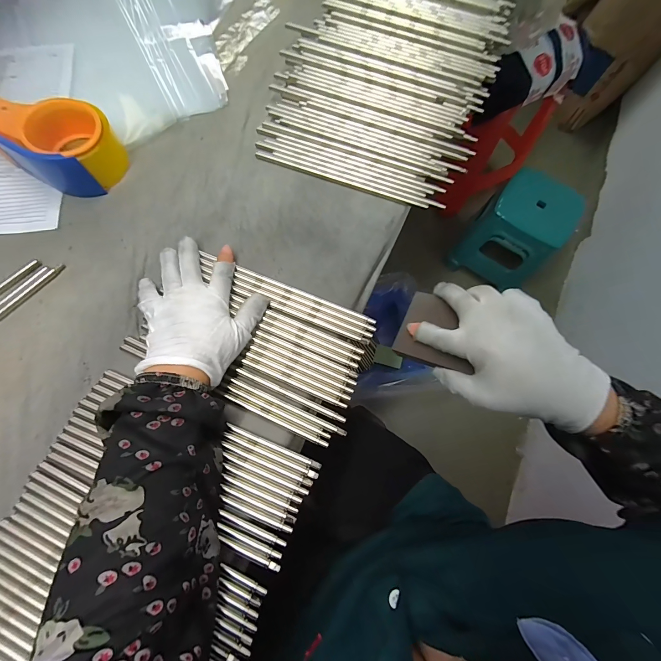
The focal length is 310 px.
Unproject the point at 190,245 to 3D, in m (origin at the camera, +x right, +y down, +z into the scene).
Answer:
(-0.152, -0.092, 0.334)

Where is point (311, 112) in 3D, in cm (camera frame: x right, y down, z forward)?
(-2.5, -28.8, 40.7)

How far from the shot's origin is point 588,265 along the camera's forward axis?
1.197 metres

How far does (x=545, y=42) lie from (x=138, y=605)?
1362mm

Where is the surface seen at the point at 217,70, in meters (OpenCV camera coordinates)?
(-0.161, -0.368, 0.436)

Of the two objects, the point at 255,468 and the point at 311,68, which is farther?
the point at 311,68

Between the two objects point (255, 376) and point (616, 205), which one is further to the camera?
point (616, 205)

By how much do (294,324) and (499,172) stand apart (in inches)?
58.18

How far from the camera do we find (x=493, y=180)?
139.8 cm

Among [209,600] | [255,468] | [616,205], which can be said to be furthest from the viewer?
[616,205]

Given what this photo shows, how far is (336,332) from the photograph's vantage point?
0.322m

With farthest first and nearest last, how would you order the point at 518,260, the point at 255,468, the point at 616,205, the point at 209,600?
the point at 616,205 → the point at 518,260 → the point at 255,468 → the point at 209,600

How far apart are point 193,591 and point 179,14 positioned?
28.69 inches

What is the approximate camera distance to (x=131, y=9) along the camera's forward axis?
463 mm

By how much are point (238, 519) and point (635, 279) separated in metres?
1.364

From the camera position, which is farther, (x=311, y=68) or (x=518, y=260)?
(x=518, y=260)

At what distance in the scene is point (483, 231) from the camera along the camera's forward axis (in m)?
1.019

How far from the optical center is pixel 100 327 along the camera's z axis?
32.0cm

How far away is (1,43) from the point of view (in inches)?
17.14

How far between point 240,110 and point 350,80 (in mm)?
152

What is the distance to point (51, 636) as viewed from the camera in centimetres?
15.5

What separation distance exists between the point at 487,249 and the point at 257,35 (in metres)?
0.890

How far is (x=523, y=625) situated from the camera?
15.9 centimetres
